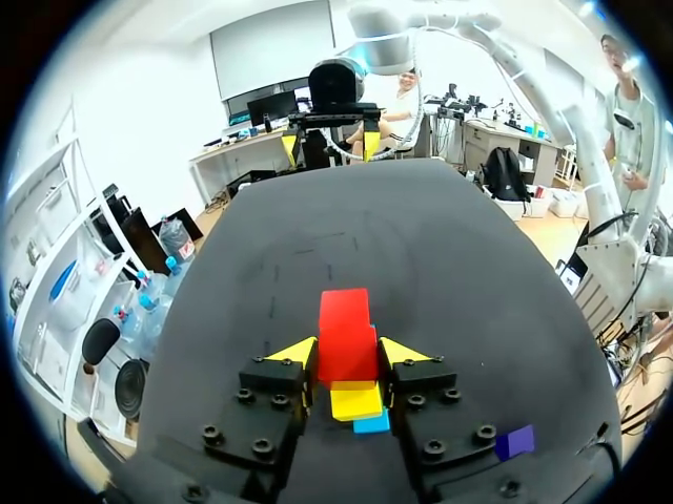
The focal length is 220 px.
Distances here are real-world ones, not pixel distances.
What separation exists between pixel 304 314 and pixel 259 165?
3.241 m

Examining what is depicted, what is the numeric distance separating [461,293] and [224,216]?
0.569m

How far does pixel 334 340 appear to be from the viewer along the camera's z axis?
0.114m

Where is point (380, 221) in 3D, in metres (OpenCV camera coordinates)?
(0.063, -0.068, 0.413)

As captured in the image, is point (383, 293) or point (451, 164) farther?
point (451, 164)

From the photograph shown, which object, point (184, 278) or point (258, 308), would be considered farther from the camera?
point (184, 278)

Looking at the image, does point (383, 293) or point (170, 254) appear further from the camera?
point (170, 254)

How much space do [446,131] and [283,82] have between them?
227.8cm

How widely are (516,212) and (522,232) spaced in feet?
5.397

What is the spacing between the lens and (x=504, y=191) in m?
1.425

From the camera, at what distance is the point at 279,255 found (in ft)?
1.222

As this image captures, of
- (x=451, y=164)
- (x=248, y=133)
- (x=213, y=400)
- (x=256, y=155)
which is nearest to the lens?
(x=213, y=400)

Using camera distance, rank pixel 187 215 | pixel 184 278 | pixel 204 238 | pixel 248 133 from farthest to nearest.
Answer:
pixel 248 133, pixel 204 238, pixel 187 215, pixel 184 278

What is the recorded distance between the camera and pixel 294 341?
24.7cm

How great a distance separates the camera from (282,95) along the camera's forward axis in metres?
2.120

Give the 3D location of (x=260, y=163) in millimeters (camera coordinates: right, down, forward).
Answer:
(-1275, -1380, 2886)

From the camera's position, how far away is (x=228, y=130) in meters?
2.524

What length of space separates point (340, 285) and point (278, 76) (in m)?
3.271

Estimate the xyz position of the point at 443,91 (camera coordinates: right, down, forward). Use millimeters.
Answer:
(1142, -1955, 1896)

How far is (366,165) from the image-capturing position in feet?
2.130

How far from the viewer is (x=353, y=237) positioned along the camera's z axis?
38.4 centimetres

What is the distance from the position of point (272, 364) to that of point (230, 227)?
1.577 feet

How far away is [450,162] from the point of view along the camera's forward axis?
2.369 m
